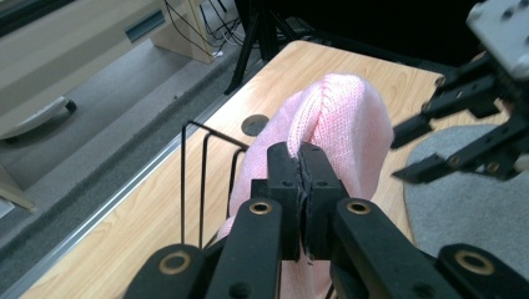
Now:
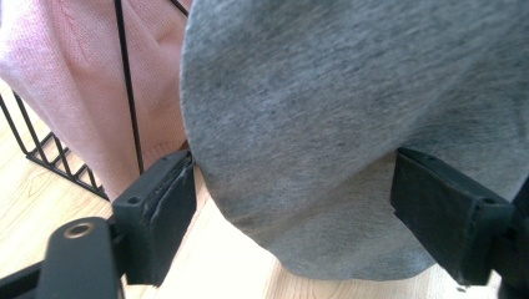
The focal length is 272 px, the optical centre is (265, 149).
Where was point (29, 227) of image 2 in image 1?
out of view
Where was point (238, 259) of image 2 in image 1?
out of view
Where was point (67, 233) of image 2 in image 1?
on the gripper
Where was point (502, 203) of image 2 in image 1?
on the gripper
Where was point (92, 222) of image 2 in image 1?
on the gripper
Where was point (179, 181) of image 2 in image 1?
on the gripper
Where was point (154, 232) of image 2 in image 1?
on the gripper
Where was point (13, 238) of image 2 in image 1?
out of view
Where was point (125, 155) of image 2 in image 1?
out of view
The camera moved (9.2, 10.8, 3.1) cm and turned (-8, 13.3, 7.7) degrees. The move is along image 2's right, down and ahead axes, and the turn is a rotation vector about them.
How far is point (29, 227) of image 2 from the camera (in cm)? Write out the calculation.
Same point in image 1: out of view, so can't triangulate
Depth ≈ 24.6 cm
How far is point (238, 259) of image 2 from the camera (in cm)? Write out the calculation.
Same point in image 1: out of view, so can't triangulate
Depth ≈ 22.7 cm
